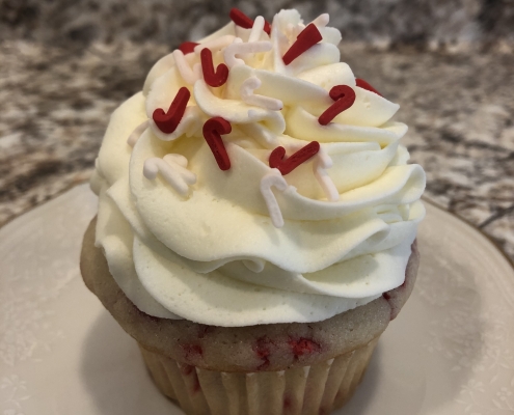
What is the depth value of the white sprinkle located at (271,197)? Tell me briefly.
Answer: Looks like 14.8 centimeters.
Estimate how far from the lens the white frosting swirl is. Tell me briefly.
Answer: 15.4 centimeters or so.
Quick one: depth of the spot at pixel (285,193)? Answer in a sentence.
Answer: The camera is 15.0 centimeters from the spot at pixel (285,193).
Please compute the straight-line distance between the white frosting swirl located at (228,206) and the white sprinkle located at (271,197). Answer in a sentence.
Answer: My estimate is 1.1 centimeters.
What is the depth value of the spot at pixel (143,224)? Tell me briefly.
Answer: Depth: 15.5 centimeters.
